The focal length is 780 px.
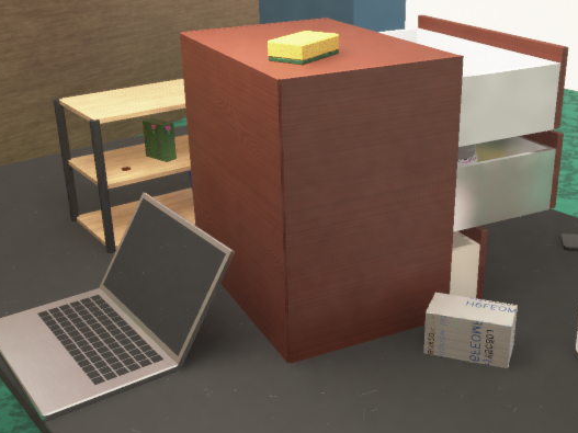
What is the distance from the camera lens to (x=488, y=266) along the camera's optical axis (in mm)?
1490

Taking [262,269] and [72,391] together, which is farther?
[262,269]

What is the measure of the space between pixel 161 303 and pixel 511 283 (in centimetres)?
63.6

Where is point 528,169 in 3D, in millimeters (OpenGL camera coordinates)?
(399, 79, -1296)

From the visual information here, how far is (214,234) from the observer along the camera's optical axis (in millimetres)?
1436

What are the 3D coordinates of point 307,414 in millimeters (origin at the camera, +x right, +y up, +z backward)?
(26, -277, -1087)

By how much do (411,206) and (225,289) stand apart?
1.360 feet

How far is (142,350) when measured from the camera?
4.038 feet

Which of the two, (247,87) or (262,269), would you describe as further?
(262,269)

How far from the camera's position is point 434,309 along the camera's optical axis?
1197mm

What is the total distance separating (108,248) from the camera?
1594mm

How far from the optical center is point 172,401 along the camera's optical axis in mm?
1125

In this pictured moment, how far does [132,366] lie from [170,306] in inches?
4.57

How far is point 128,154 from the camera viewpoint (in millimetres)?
1735

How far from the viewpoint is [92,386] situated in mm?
1146

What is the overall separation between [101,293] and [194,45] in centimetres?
47.3

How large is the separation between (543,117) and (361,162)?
1.150 feet

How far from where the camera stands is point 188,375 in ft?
3.889

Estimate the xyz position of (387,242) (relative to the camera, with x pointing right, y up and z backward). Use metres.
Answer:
(0.153, -0.041, -1.206)

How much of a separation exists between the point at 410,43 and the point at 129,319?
65.3 cm
